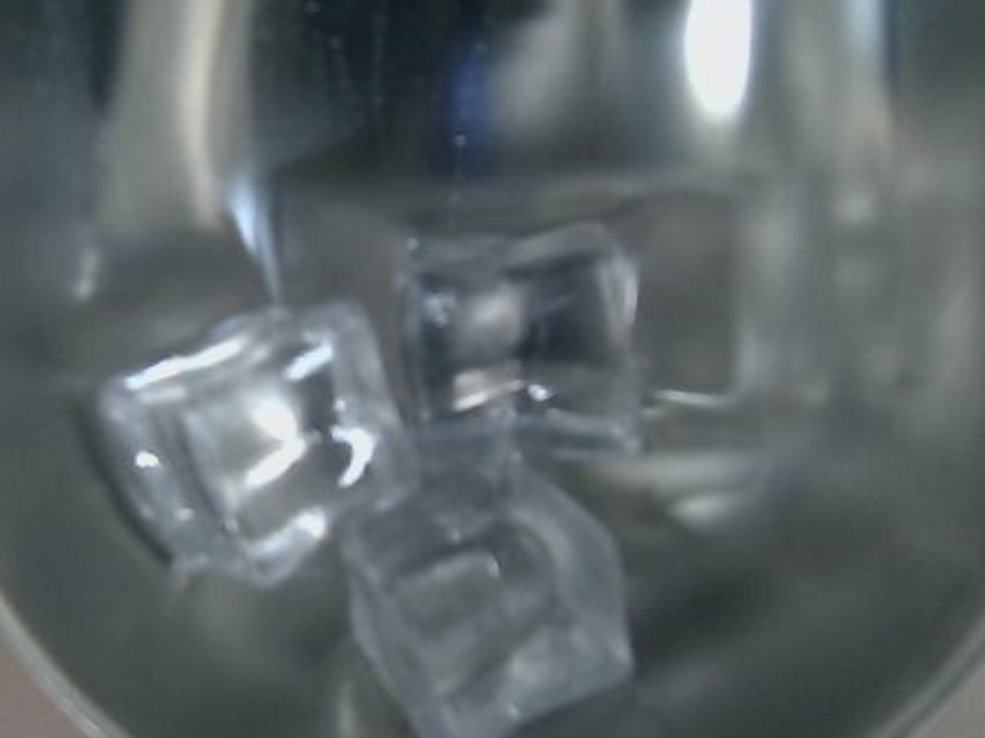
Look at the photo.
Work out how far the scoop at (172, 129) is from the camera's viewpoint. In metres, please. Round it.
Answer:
It's about 0.16 metres away.
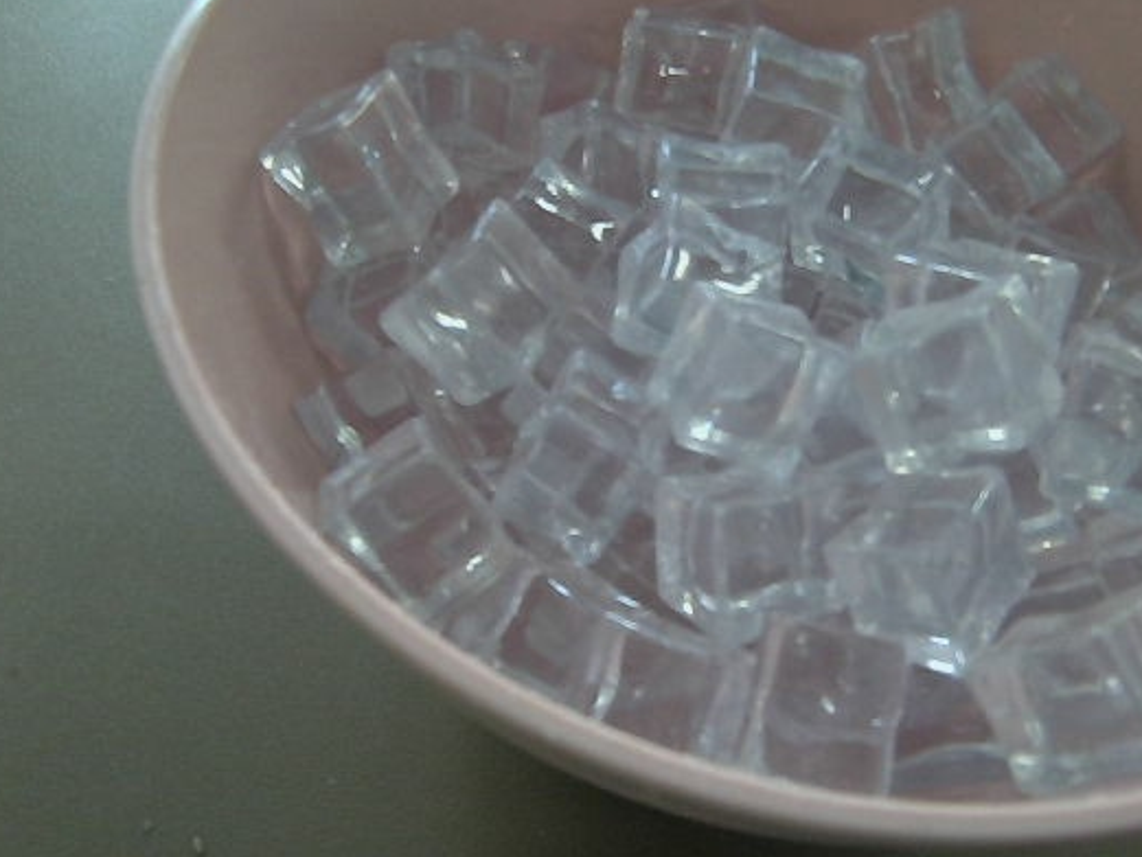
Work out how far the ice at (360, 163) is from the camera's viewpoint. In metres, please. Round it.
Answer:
It's about 0.17 metres away.
